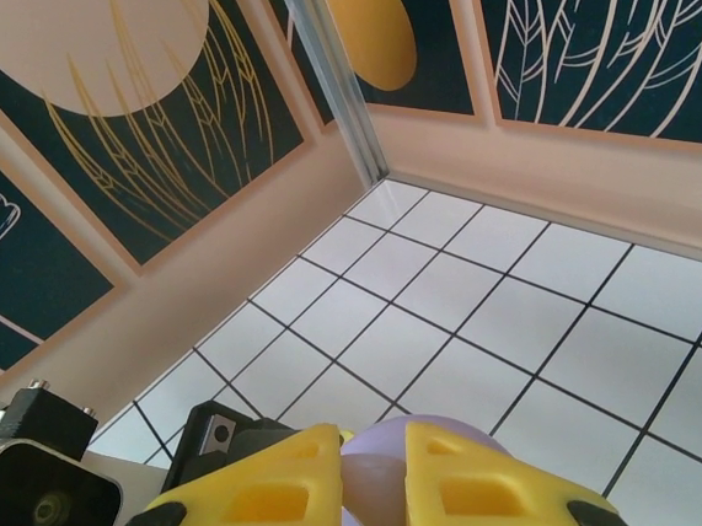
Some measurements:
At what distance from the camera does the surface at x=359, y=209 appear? 772 mm.
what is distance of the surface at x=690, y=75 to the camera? 409 mm.
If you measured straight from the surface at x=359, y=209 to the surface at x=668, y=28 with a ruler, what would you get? 463 mm.
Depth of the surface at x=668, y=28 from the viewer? 400 mm.
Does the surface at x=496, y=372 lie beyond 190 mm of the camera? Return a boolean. True
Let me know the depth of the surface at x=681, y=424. 378 mm.
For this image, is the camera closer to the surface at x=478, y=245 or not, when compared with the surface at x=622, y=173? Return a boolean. False
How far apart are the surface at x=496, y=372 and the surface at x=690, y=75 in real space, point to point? 315 mm.
